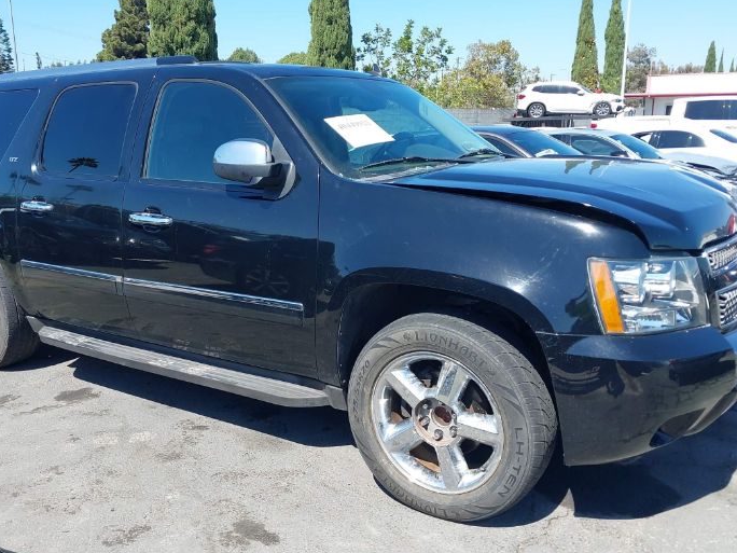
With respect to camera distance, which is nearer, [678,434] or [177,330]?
[678,434]

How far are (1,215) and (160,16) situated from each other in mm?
20158

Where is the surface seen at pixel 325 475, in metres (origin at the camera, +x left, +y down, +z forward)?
(0.21, 0.96, 3.52)

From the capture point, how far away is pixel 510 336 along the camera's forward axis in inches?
116

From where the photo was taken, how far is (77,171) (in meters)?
4.09

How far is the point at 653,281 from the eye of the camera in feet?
8.74

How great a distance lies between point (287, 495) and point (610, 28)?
51.4 metres

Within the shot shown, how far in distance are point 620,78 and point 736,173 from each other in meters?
41.9

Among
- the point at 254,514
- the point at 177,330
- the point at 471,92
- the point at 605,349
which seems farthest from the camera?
the point at 471,92

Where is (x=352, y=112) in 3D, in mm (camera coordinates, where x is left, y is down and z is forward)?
(80, -838, 3705)

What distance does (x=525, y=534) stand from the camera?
3.03 meters

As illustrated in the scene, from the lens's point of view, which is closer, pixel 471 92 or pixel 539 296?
pixel 539 296

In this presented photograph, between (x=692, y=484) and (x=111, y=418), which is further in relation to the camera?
(x=111, y=418)

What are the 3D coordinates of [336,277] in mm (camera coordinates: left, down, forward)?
(137, 4, 3129)

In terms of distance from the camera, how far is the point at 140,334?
3.98 meters

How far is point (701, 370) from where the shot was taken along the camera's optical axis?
2661 mm

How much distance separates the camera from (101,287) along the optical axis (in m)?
4.00

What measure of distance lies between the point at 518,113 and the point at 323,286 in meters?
25.3

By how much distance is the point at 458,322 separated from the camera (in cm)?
292

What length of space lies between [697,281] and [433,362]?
1.07 meters

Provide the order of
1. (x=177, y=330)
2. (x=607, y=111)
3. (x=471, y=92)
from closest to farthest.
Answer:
(x=177, y=330) → (x=607, y=111) → (x=471, y=92)

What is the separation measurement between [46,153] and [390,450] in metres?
2.76

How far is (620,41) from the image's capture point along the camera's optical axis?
48704mm
